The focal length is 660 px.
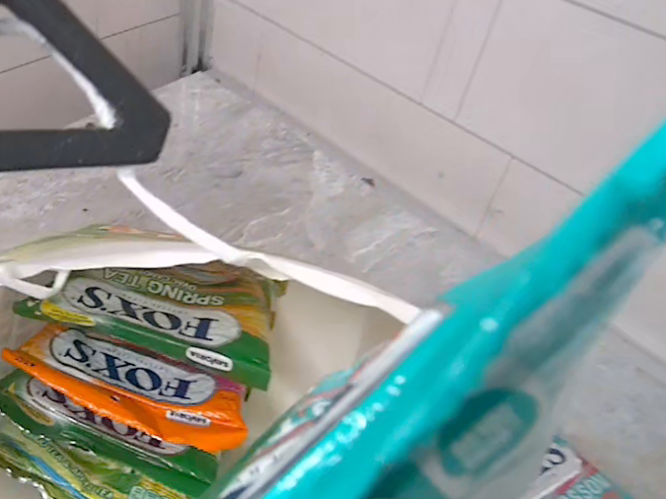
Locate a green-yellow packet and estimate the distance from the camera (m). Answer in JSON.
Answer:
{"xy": [154, 314], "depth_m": 0.325}

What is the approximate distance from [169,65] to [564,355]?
821mm

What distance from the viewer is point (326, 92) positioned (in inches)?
27.16

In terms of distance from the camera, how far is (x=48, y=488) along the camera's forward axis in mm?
324

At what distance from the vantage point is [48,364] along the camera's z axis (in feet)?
1.03

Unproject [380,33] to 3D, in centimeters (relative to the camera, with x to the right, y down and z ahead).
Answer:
(3.1, -17.5, 63.2)

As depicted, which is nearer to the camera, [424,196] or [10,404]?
[10,404]

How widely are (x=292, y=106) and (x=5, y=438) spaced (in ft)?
1.60

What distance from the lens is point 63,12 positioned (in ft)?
0.54

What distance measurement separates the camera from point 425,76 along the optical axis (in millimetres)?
623

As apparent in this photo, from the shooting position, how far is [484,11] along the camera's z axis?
0.57 metres

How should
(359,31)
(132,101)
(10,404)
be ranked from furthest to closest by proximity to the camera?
(359,31)
(10,404)
(132,101)

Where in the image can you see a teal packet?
[406, 481]

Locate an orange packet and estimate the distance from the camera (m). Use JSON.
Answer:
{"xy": [134, 392], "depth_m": 0.321}

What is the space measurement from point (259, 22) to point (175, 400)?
48.5cm

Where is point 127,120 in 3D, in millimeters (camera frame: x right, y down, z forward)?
(-58, -34, 180)

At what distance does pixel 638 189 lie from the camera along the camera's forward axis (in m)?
0.08

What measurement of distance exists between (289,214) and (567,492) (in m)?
0.31

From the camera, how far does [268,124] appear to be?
742 mm
